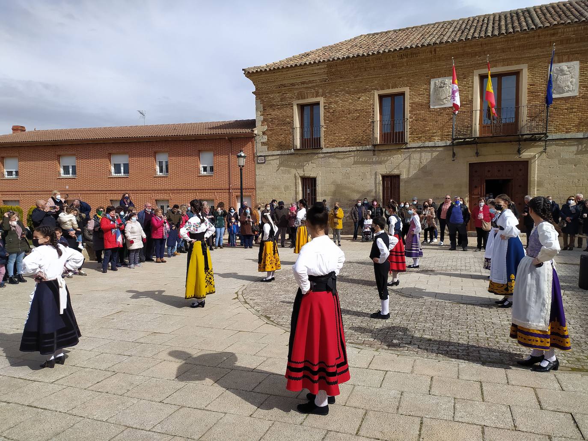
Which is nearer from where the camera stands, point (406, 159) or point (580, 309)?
point (580, 309)

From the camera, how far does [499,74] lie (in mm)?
16031

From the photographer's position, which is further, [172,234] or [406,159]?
[406,159]

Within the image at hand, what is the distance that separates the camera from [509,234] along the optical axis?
6.33m

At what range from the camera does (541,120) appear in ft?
50.4

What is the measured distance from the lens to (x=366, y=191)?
60.0 feet

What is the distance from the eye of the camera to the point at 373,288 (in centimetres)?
804

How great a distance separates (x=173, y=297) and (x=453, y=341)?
16.3ft

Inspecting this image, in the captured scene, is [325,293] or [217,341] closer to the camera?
[325,293]

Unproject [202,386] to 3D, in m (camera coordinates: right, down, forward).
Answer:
(-0.88, 1.60, 3.86)

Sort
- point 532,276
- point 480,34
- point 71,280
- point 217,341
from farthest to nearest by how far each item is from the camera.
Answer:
1. point 480,34
2. point 71,280
3. point 217,341
4. point 532,276

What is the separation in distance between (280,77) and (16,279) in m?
14.3

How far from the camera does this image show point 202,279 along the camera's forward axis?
21.8 feet

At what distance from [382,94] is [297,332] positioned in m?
16.3

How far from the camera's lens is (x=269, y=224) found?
349 inches

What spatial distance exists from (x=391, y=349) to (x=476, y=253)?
9.14m

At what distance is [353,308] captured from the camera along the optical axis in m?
6.65

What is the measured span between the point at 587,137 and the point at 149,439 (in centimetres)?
1741

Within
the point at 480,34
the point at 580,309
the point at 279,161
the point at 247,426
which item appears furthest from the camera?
the point at 279,161

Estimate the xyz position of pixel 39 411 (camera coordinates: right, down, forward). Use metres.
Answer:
(-2.20, 1.65, 3.47)

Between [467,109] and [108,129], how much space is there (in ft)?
66.9

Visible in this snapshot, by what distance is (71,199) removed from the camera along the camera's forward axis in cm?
2338

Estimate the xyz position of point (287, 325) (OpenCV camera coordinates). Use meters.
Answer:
(-0.09, 1.50, 5.73)
